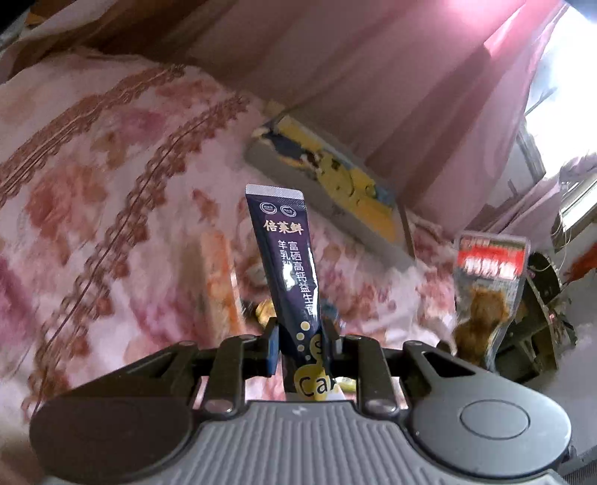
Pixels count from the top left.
From where the camera stands, is the dark sachet at (289, 276) or the bedspread at (93, 209) closer? Tell me briefly.
Answer:
The dark sachet, it seems.
Could you work out the distance between the bedspread at (93, 209) and the point at (482, 222) (centimeters)? Answer in a sentence.
Answer:
It comes to 111.3 centimetres.
how far apart the point at (312, 331) and the dark sachet at (289, 276)
[centimeters] Tell me briefly.
Answer:
Just about 3.2 centimetres.
What depth does the camera see the point at (513, 221) at (centimeters)? Tell me briefly.
Answer:
Depth: 77.4 centimetres.
nearer the camera? the point at (312, 331) or the point at (376, 193)
Tell me briefly.
Answer:
The point at (312, 331), I think.
